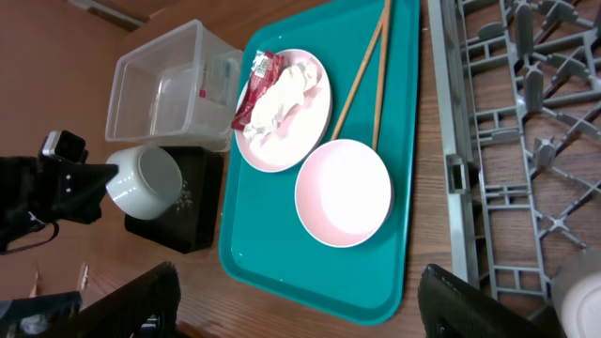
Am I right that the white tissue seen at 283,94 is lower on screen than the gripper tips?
No

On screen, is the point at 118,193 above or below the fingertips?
Above

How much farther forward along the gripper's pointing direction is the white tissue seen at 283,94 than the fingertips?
37.7 centimetres

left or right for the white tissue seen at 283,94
Left

